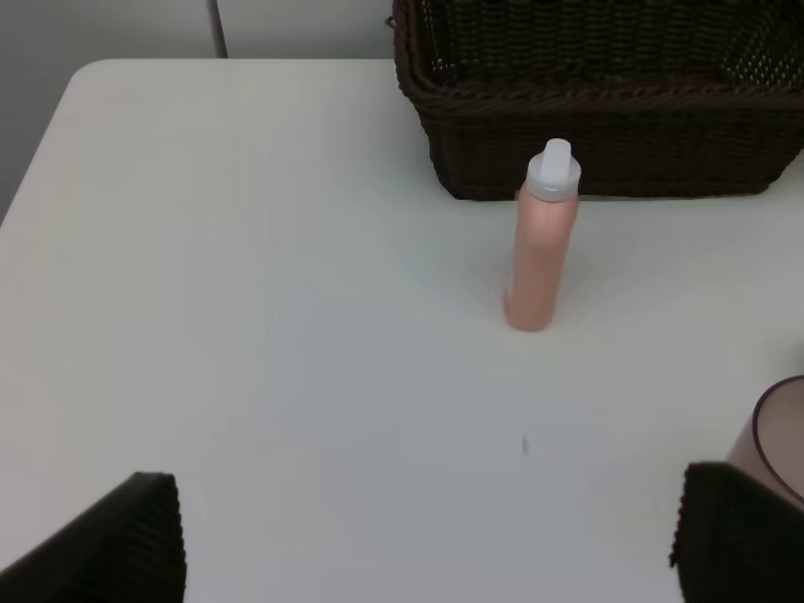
required lateral move for the pink bottle @ (543, 239): right
the pink bottle @ (543, 239) forward offset from the gripper tips along the tool axis: 11.3 inches
